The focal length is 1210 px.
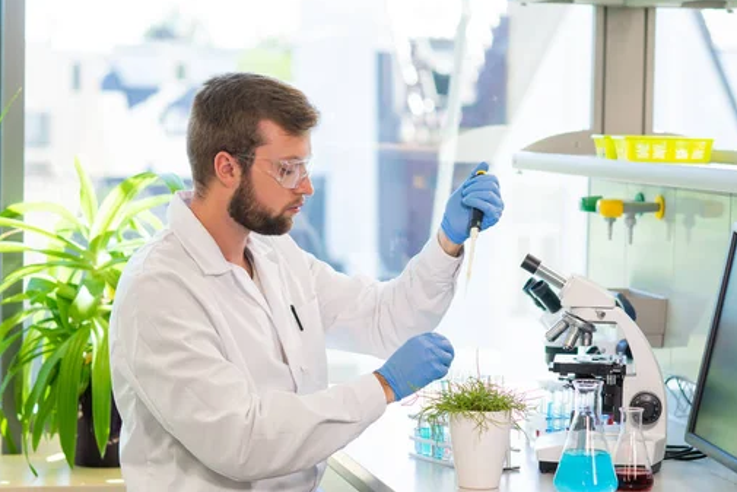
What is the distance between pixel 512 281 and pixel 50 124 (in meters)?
1.39

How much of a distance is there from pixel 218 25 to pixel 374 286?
1.14 metres

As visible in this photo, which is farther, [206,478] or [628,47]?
[628,47]

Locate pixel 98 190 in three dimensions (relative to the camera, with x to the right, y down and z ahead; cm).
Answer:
(-74, -15, 332)

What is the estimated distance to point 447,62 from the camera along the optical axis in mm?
3514

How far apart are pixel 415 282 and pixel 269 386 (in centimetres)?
42

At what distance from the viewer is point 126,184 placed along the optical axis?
10.1 ft

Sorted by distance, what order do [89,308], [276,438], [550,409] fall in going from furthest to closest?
[89,308]
[550,409]
[276,438]

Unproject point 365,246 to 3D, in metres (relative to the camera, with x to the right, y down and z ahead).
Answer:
(-0.01, 0.00, 3.50)

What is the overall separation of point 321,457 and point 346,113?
1614 millimetres

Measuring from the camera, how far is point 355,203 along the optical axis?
349cm

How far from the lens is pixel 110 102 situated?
3.32 meters

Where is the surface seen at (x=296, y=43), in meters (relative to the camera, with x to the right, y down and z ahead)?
(-0.20, -0.57, 3.41)

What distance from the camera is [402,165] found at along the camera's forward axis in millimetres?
3499

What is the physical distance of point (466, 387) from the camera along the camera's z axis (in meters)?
2.10

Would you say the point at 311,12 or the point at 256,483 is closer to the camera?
the point at 256,483

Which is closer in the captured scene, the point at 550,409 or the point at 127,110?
the point at 550,409

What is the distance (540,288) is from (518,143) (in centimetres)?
136

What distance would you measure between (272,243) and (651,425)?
0.84 m

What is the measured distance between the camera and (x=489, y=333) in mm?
3564

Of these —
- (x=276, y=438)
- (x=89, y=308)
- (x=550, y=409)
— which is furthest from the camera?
(x=89, y=308)

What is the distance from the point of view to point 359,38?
136 inches

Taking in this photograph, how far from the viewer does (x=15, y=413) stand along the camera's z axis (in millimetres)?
3298
